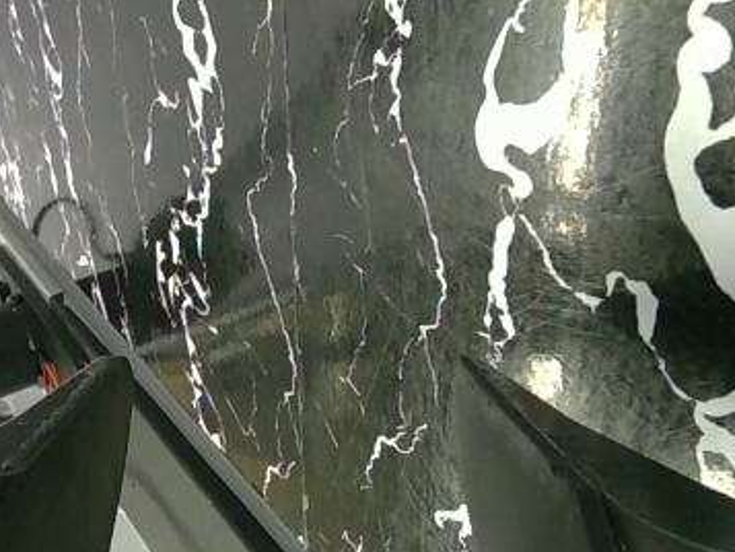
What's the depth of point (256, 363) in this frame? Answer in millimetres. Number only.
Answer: 277
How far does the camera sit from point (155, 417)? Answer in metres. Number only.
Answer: 0.411
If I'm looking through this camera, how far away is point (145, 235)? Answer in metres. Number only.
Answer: 0.330
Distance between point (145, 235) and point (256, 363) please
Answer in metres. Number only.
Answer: 0.089
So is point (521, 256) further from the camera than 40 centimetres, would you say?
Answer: No.
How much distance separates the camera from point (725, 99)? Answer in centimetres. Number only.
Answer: 11.6
